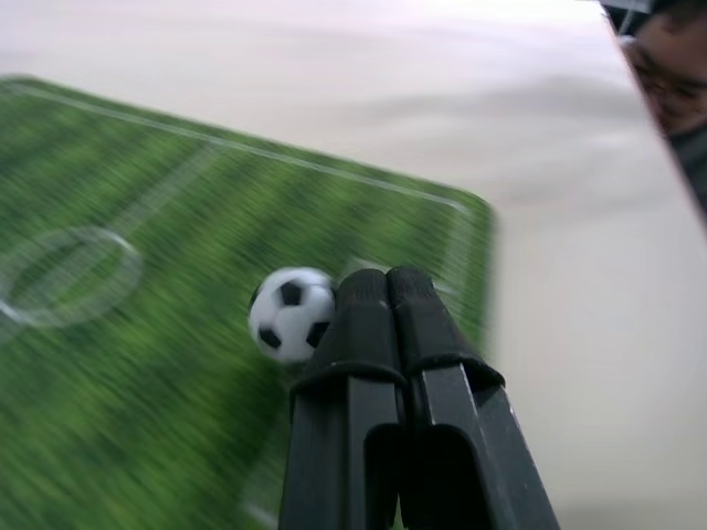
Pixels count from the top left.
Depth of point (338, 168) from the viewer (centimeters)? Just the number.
18.2
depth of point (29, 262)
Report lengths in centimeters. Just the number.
13.2
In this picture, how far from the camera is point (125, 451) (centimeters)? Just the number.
9.7
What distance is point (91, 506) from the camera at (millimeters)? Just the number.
89
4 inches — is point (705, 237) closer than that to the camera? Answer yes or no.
No.
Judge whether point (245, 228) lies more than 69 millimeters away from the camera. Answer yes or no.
Yes.
